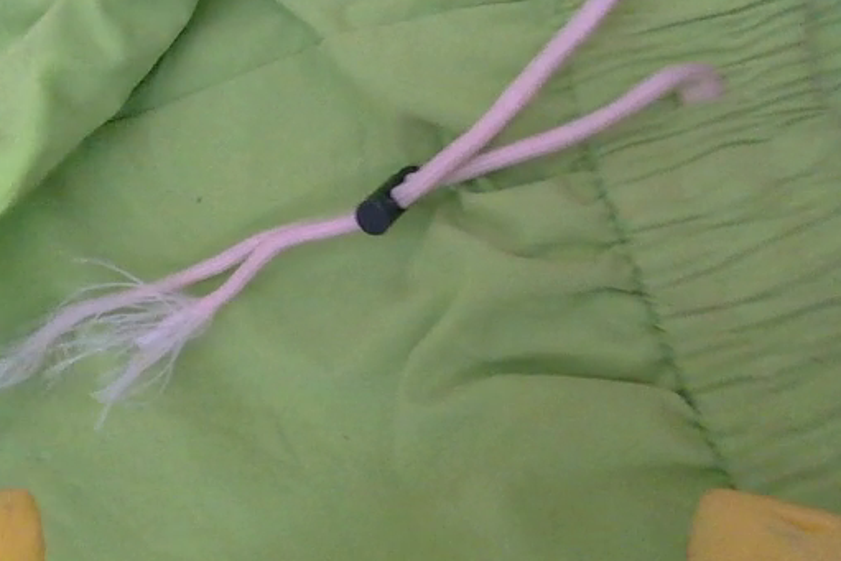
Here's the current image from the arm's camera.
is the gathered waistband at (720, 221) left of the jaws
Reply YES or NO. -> NO
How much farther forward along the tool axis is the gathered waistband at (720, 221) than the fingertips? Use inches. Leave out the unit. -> 2.7
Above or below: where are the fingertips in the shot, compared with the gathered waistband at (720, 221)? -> below
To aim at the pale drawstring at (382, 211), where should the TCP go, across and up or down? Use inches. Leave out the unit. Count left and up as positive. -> -0.2, +0.7
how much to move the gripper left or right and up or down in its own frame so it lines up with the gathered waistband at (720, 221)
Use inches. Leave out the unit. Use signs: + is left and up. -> -3.2, +0.8
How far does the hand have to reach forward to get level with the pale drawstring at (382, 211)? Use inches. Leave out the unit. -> 3.2
